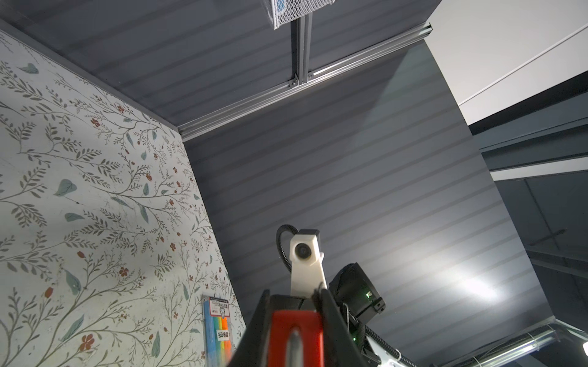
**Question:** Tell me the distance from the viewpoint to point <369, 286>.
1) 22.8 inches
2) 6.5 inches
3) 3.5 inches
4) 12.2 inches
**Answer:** 4) 12.2 inches

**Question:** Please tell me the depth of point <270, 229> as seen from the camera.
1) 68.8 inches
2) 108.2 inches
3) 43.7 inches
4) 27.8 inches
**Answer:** 4) 27.8 inches

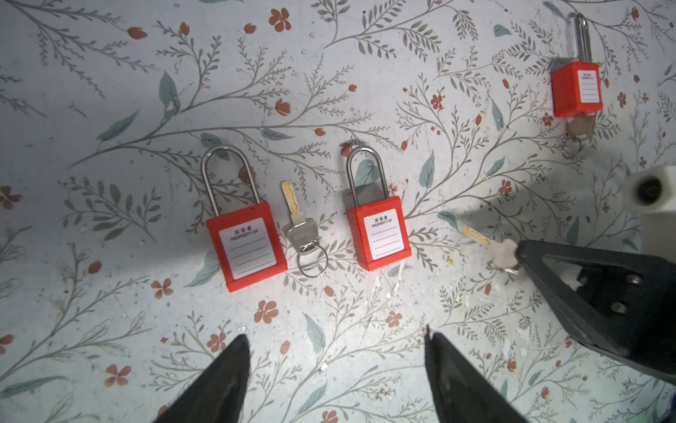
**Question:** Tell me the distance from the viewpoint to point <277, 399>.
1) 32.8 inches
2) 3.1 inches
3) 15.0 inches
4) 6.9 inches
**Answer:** 4) 6.9 inches

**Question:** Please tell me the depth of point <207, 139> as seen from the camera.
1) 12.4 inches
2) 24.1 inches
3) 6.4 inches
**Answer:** 3) 6.4 inches

